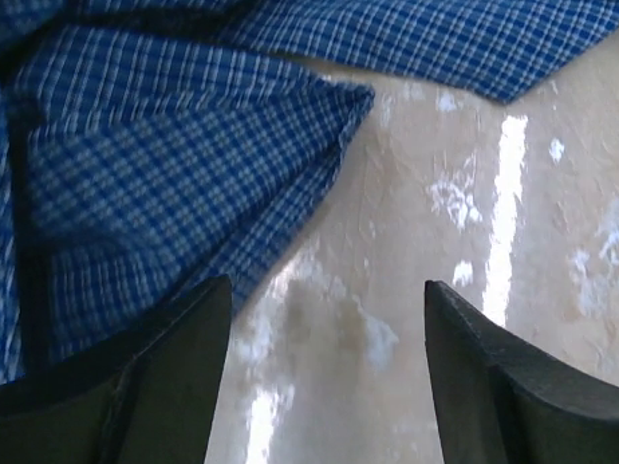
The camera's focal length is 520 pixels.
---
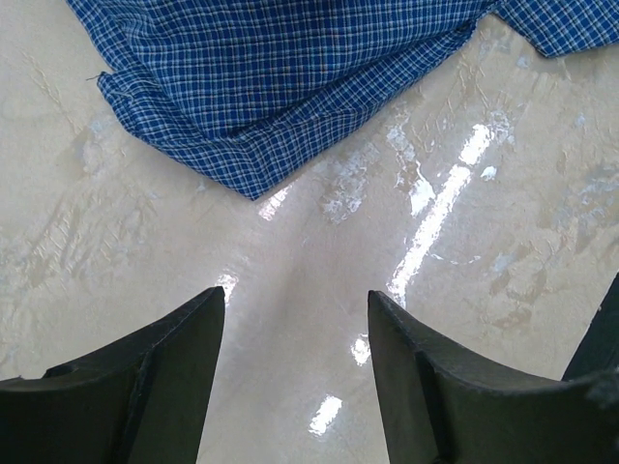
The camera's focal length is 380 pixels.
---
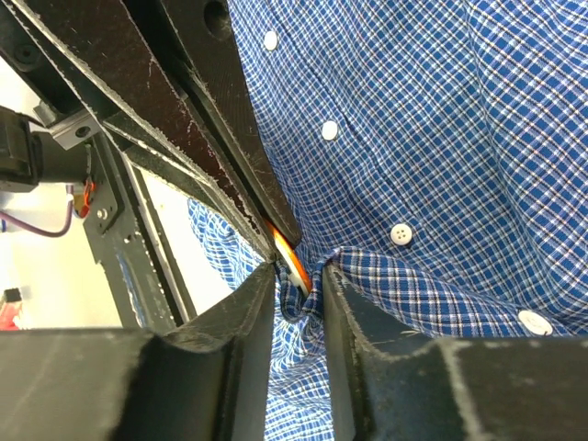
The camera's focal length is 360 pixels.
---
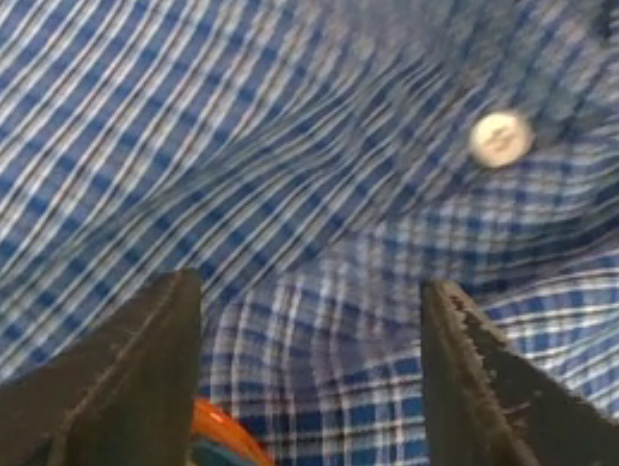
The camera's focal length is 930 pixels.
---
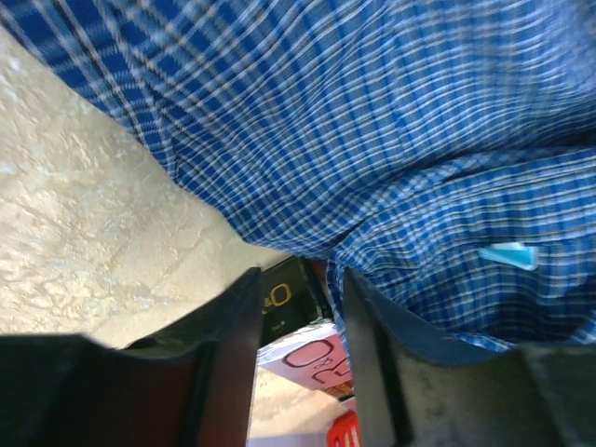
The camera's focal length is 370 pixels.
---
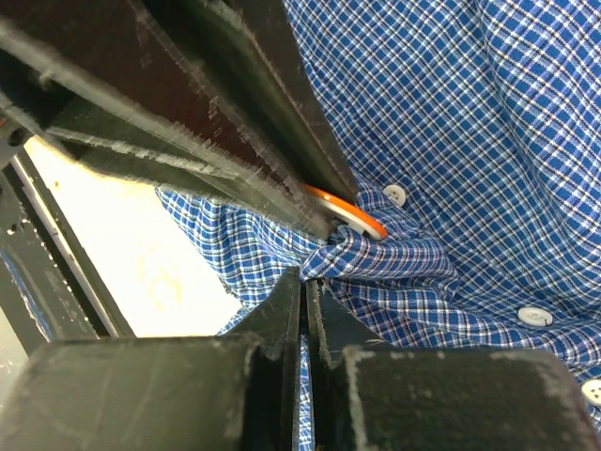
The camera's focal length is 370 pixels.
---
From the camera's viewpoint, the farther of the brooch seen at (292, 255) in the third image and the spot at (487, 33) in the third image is the spot at (487, 33) in the third image.
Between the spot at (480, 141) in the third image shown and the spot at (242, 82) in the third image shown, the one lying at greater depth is the spot at (480, 141) in the third image shown.
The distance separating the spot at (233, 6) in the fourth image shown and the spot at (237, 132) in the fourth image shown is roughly 3 centimeters.
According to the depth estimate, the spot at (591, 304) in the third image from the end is 21 centimeters from the camera.
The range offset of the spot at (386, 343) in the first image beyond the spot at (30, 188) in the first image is 4 centimeters.
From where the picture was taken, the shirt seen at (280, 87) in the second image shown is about 22 centimeters away.
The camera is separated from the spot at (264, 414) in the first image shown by 23 centimeters.
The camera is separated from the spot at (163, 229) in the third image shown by 40 centimeters.
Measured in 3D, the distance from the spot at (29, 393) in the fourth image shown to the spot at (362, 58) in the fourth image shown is 12 centimeters.
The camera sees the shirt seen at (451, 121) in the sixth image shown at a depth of 17 centimeters.
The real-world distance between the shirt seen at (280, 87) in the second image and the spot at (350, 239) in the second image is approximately 10 centimeters.
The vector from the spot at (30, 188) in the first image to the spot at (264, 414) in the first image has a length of 13 centimeters.
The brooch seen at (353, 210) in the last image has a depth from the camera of 11 centimeters.
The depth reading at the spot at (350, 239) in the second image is 25 centimeters.
